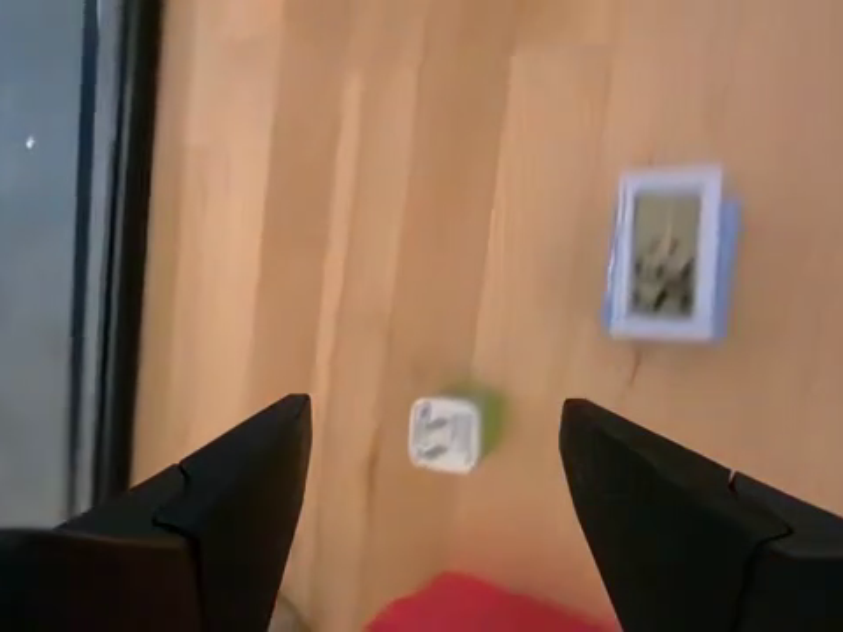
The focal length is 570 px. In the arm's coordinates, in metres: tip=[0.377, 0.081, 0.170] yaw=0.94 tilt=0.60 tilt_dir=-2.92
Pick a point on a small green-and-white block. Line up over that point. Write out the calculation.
Small green-and-white block: at (441, 432)
Where the gripper would land: (574, 372)
Error right in the picture ~ -0.053 m
Error up in the picture ~ -0.026 m
Picture right, in the arm's axes = (cos(yaw), sin(yaw)) = (cos(0.94), sin(0.94)) = (0.590, 0.808)
Picture up, in the arm's axes = (-sin(yaw), cos(yaw)) = (-0.808, 0.590)
Move = error right * picture right + error up * picture up = -0.053 * (0.590, 0.808) + (-0.026) * (-0.808, 0.590) = (-0.010, -0.058) m
Target = tip + move = (0.377, 0.081) + (-0.010, -0.058) = (0.367, 0.023) m
Length of the move = sqrt((-0.010)**2 + (-0.058)**2) = 0.059 m
Lined up already (within 0.02 m)? 0.059 >= 0.02, so no
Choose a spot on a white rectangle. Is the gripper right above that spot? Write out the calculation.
White rectangle: at (671, 251)
Where the gripper would land: (574, 372)
Error right in the picture ~ 0.042 m
Error up in the picture ~ 0.048 m
Picture right, in the arm's axes = (cos(yaw), sin(yaw)) = (cos(0.94), sin(0.94)) = (0.590, 0.808)
Picture up, in the arm's axes = (-sin(yaw), cos(yaw)) = (-0.808, 0.590)
Move = error right * picture right + error up * picture up = 0.042 * (0.590, 0.808) + 0.048 * (-0.808, 0.590) = (-0.014, 0.062) m
Target = tip + move = (0.377, 0.081) + (-0.014, 0.062) = (0.363, 0.143) m
Length of the move = sqrt((-0.014)**2 + 0.062**2) = 0.064 m
Lined up (within 0.02 m)? 0.064 >= 0.02, so no
